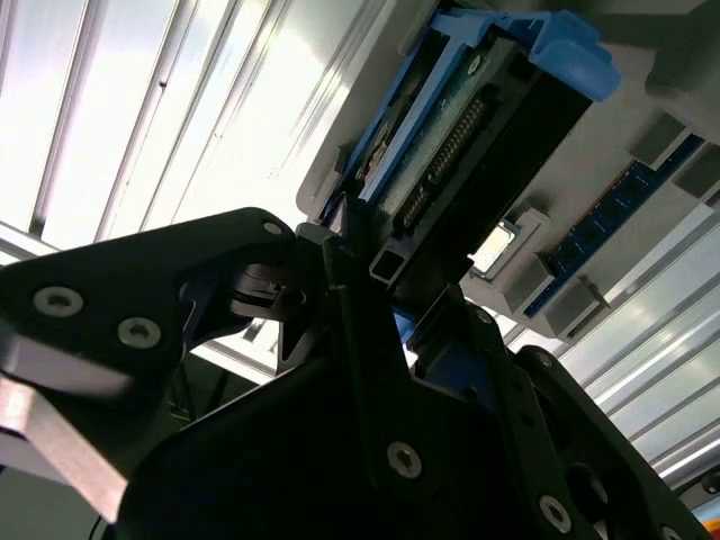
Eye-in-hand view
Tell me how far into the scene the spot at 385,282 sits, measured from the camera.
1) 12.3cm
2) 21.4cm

1

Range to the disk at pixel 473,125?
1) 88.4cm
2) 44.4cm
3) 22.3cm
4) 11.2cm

4

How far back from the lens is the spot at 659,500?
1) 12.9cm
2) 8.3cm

2

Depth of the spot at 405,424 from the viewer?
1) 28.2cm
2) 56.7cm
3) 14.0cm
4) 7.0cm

4

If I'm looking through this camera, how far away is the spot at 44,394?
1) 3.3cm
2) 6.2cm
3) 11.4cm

2

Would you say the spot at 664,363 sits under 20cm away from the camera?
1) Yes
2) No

2

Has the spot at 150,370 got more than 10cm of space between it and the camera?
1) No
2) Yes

1

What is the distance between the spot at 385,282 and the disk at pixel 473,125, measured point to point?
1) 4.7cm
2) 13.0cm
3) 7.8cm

1

